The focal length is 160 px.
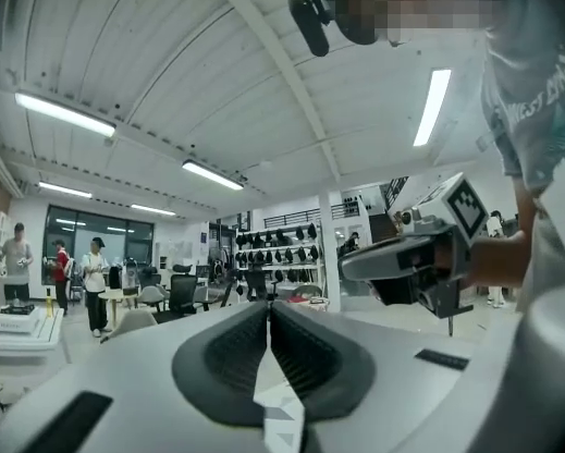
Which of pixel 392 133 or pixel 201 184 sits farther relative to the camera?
pixel 201 184

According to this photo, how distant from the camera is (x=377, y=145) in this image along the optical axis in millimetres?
2472

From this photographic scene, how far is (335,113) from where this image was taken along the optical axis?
5.903 ft

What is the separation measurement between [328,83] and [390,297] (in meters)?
2.00

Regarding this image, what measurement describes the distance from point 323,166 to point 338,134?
93.3cm

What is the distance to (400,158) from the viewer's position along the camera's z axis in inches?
112.35

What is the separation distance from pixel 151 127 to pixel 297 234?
2.92 meters

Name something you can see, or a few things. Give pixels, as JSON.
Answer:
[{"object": "cloth", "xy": [281, 413]}]

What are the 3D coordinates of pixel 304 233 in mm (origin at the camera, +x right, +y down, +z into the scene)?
(426, 139, 3205)

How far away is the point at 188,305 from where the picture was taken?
190.8 centimetres

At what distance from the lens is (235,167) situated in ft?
9.34

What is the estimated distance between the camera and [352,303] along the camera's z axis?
3.15 metres

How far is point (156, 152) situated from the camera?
172.0 centimetres

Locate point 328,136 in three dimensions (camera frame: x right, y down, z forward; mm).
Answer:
(697, -1327, 2235)

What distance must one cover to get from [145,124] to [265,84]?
1.55 metres

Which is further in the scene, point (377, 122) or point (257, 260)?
point (257, 260)

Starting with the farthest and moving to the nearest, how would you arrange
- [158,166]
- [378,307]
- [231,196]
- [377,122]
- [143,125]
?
[231,196] > [378,307] > [158,166] > [377,122] > [143,125]

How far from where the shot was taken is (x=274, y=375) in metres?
1.36
